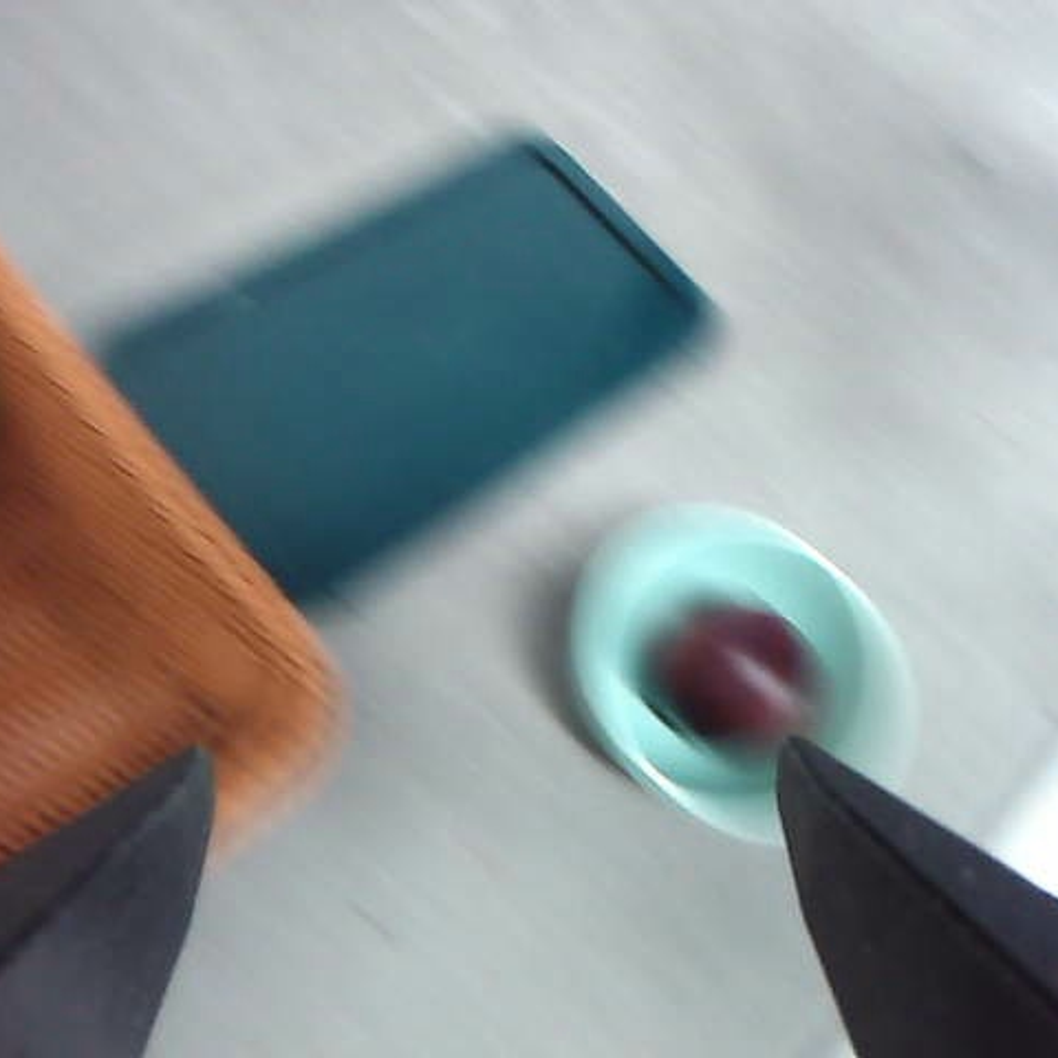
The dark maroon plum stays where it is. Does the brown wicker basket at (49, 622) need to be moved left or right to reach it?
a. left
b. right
b. right
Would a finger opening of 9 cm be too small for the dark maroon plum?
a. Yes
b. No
b. No
